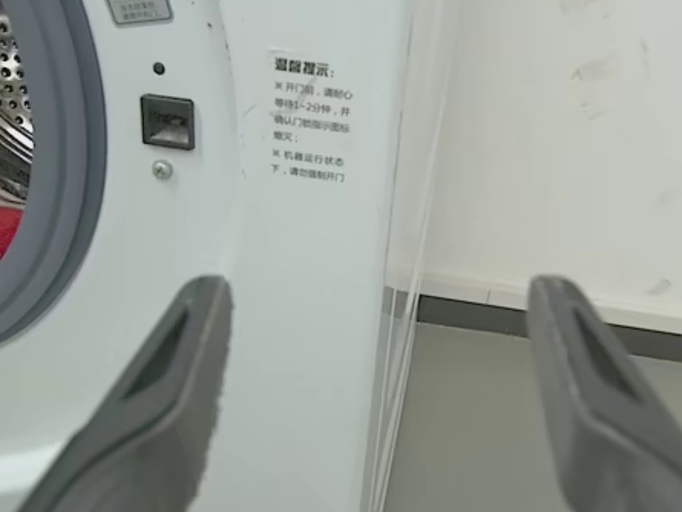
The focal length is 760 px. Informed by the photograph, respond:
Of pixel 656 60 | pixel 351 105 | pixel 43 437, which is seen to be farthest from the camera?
pixel 656 60

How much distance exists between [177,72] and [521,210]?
0.687 meters

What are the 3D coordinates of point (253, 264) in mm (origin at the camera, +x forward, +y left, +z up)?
(321, 38, -3)

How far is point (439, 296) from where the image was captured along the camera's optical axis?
3.317 feet

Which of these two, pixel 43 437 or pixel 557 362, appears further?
pixel 43 437

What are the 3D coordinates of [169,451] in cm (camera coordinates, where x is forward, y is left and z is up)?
(8.5, 1.9, -2.2)

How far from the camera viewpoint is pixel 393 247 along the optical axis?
0.325m

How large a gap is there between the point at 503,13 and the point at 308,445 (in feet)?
1.986

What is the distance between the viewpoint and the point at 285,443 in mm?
371

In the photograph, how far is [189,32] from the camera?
297 mm

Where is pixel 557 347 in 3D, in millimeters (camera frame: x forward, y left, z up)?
(96, -28, -12)

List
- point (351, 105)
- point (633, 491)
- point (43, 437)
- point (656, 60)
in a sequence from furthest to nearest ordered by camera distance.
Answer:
point (656, 60) → point (43, 437) → point (351, 105) → point (633, 491)

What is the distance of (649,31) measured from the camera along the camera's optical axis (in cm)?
79.1

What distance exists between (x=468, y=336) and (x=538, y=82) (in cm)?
35.0

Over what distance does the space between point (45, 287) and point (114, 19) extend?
14.3 centimetres

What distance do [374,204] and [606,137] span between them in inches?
25.35

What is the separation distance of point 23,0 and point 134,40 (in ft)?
0.149

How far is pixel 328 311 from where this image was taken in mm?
326

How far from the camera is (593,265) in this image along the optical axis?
0.940 m

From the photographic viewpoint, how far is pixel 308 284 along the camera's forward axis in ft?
1.053

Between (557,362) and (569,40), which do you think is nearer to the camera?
(557,362)

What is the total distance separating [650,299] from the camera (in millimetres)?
947
